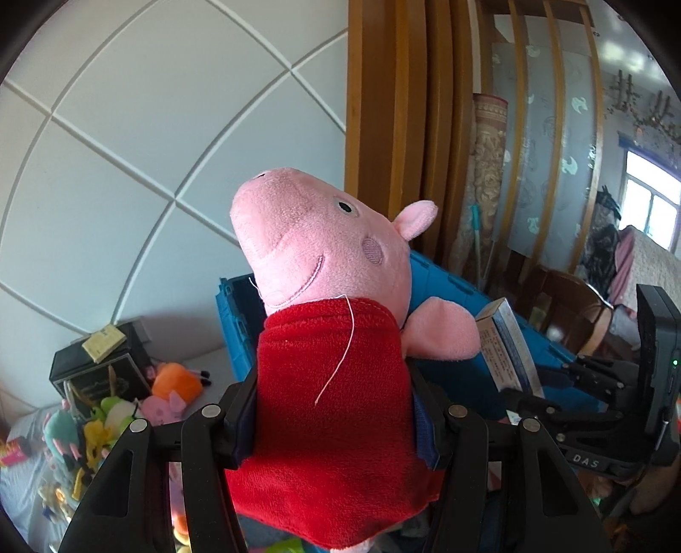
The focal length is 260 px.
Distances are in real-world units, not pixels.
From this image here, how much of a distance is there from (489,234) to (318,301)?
1.22 meters

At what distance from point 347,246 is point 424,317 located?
52 mm

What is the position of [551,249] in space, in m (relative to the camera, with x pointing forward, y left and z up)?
(0.995, -1.103, 0.211)

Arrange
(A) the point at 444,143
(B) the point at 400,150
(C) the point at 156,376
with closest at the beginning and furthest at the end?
(C) the point at 156,376 → (B) the point at 400,150 → (A) the point at 444,143

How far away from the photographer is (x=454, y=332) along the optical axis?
0.12 metres

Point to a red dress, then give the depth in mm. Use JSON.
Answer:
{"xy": [328, 369], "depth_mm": 89}

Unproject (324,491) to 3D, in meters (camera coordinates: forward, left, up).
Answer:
(0.070, 0.004, -0.068)

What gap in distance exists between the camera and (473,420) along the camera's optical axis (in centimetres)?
6.9

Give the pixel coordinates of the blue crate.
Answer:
(450, 294)

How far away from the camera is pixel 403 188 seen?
2.196ft

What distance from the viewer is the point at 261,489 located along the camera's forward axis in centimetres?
7.3

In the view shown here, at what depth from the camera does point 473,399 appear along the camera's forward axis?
453mm

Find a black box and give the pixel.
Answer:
[98, 365]

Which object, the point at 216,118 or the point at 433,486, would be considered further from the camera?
the point at 216,118

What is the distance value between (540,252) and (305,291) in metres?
1.43

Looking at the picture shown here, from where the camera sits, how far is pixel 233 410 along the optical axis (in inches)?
3.03

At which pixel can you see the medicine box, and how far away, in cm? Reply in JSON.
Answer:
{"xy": [507, 353], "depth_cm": 15.8}

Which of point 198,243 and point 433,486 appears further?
point 198,243

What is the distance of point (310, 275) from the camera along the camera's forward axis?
10.5 cm

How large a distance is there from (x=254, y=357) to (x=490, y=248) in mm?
1250

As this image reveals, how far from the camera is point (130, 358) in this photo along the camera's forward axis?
0.45 meters
